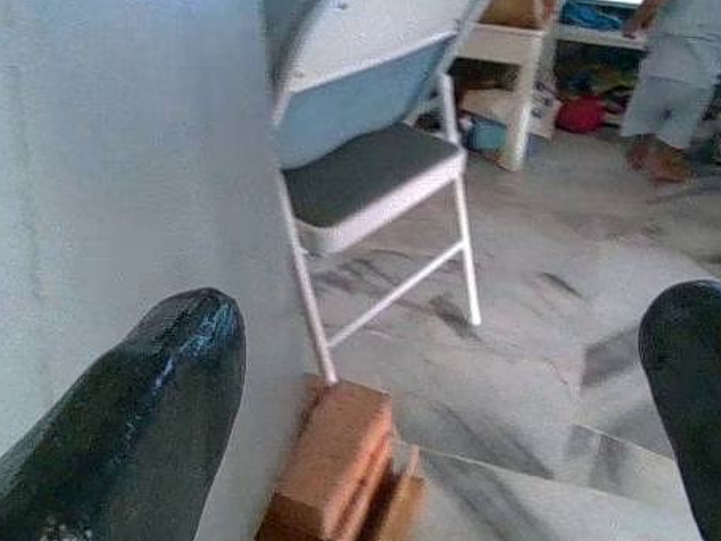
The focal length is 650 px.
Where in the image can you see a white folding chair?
[377, 156]

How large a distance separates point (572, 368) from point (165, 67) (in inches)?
37.49

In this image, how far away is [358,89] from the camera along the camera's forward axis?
36.13 inches

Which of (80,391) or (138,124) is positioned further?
(138,124)

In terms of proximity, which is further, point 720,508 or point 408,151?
point 408,151

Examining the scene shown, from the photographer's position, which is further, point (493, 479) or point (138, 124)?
point (493, 479)

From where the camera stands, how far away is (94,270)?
387mm

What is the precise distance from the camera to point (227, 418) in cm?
9.7

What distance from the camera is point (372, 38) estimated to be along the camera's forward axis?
32.30 inches

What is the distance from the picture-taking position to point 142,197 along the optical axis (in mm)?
425

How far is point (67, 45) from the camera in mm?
346

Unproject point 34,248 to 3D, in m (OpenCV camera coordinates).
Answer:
(-0.168, -0.011, 0.339)

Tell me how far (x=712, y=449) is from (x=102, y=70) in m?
0.378

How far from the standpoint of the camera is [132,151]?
411mm

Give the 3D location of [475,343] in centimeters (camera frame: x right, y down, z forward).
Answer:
(22.3, 14.1, 123.1)

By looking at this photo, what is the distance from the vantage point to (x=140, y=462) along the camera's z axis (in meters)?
0.067

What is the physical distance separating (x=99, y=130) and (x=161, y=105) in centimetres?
6.7

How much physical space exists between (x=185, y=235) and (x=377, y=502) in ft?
1.821
